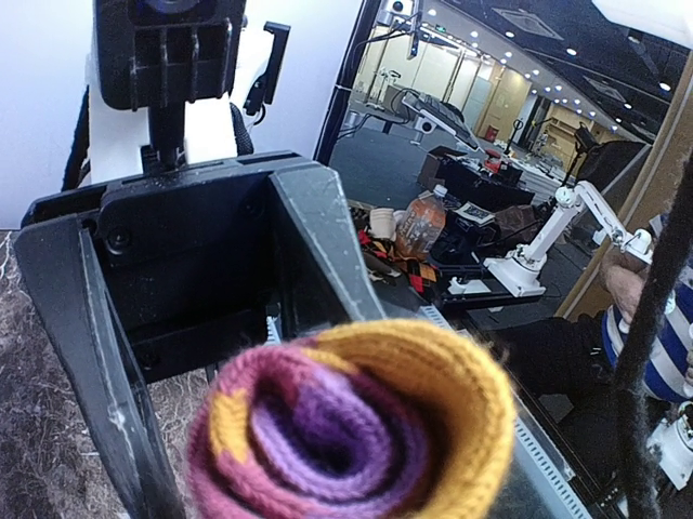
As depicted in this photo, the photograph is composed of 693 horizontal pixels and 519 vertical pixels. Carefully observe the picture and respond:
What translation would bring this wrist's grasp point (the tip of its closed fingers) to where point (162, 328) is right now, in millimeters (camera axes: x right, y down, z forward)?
(-60, -32, 19)

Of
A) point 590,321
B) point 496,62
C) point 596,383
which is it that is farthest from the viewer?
point 496,62

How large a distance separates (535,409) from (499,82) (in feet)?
16.551

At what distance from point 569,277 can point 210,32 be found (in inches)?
157.55

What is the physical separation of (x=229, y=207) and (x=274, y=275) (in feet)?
0.098

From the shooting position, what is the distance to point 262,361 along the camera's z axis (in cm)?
6.0

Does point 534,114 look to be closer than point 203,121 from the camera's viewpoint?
No

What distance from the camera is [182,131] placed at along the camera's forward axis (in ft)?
0.323

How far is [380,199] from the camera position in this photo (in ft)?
10.355

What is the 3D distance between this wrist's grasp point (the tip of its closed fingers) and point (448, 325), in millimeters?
712

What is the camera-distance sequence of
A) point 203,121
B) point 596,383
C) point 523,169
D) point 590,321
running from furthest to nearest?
point 523,169, point 590,321, point 596,383, point 203,121

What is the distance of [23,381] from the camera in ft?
1.179

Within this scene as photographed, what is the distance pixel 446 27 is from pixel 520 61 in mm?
1337

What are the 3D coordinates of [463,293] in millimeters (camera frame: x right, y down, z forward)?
(303, 78, 855)

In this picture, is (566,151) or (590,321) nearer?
(590,321)

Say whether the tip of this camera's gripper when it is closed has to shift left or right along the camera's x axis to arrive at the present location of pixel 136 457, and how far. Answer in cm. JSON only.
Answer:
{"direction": "left", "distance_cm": 3.6}

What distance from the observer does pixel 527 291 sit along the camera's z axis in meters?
0.917

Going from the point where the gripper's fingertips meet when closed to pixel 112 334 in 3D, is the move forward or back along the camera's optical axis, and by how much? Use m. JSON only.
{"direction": "back", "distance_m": 0.030}

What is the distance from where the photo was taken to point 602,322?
2.851 feet

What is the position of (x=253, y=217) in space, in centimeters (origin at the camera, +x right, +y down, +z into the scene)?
(-2.6, -1.3, 11.3)

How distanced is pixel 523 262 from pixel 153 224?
3.241 feet

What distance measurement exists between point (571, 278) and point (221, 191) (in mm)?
3984

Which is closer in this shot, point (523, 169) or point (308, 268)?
point (308, 268)

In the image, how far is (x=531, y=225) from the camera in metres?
3.448

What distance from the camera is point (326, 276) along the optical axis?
0.279 feet

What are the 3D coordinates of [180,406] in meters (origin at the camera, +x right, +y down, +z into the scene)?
(-0.207, 0.191, 0.435)

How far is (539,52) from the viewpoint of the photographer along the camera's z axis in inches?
184.22
